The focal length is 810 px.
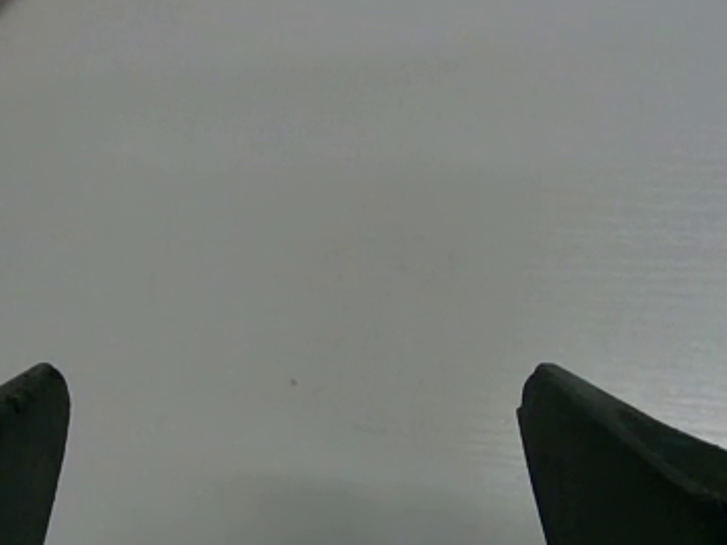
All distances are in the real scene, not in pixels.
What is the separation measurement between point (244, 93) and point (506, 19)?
112 millimetres

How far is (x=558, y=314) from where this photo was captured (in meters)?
0.282

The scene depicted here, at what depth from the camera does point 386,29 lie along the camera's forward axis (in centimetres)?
33.3

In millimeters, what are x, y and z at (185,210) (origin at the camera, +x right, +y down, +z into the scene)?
(-75, -26, 336)

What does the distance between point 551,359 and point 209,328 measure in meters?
0.130

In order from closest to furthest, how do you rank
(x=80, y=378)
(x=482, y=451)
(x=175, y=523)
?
(x=482, y=451) → (x=175, y=523) → (x=80, y=378)

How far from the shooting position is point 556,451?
0.433ft

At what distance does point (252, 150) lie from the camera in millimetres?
335

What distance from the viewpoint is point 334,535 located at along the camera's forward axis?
0.921ft

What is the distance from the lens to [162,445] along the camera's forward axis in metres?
0.308

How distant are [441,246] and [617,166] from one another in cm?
6.8

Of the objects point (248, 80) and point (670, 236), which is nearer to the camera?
point (670, 236)

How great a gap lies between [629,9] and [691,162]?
0.066m

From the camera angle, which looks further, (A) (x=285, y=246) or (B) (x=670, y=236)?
(A) (x=285, y=246)

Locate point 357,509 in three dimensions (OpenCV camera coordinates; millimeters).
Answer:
(-2, 82, 281)

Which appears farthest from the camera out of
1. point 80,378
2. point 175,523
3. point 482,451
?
point 80,378

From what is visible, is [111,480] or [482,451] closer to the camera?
[482,451]

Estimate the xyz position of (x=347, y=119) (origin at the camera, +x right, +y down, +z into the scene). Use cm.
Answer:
(-0.7, -6.2, 32.6)

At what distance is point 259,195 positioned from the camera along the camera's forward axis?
32.8 centimetres

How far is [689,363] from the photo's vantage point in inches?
10.48

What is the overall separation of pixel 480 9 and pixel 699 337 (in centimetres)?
15.1

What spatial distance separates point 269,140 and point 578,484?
0.240 m

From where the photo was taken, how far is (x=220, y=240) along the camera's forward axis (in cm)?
32.7
